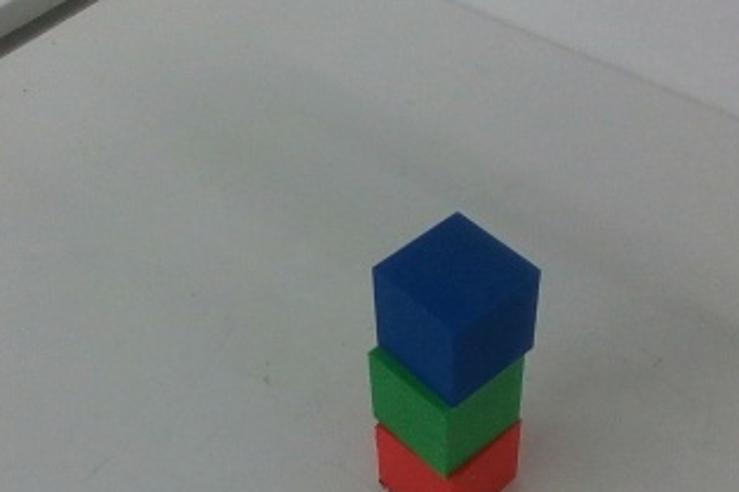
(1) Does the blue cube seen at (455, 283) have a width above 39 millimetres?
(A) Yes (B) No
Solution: A
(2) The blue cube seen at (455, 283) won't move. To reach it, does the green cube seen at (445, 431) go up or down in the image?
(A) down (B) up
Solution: B
